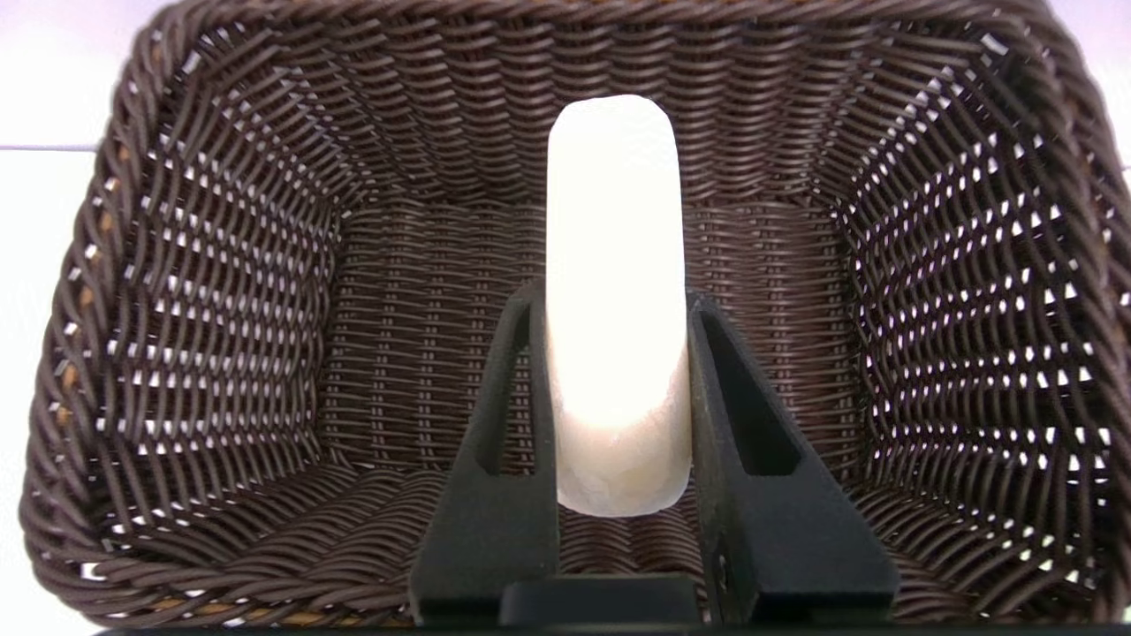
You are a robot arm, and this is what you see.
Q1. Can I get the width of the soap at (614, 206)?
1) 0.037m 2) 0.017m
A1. 1)

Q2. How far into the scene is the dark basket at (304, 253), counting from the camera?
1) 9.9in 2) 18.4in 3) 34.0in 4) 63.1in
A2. 1)

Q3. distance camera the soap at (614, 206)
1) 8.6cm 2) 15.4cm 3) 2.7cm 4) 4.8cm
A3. 2)

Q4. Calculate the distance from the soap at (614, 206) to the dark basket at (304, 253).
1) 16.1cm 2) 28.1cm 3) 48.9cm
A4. 1)

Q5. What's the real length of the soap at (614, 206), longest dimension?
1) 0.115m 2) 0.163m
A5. 1)

